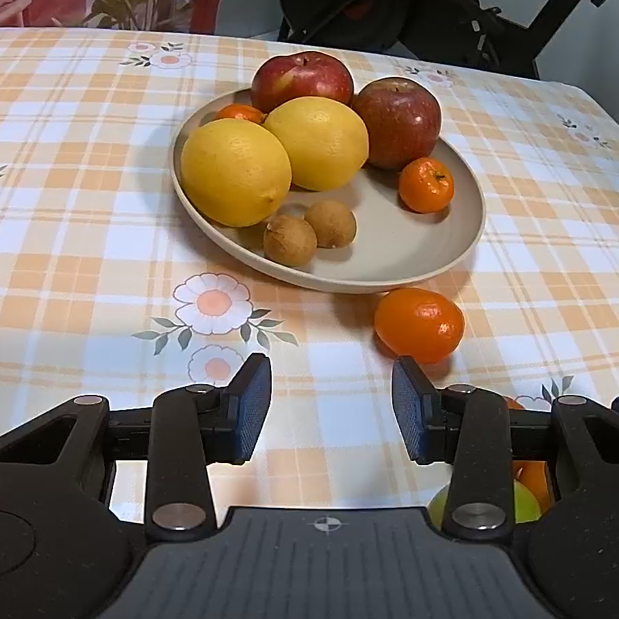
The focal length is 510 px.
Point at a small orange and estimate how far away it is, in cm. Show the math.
Pixel: (420, 324)
Edges: (376, 309), (460, 339)
Span in pixels = √((460 − 376)² + (339 − 309)²) = 89 px
Physical span ≈ 4.3 cm
Distance = focal length × physical span / span in pixels = 510 × 4.3 / 89 = 24.6 cm
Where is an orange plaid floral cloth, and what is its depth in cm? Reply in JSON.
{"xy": [0, 253], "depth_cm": 23.5}
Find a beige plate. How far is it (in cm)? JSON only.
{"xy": [398, 247], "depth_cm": 30.2}
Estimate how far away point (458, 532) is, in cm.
5.8
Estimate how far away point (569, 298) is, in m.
0.31
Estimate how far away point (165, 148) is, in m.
0.33
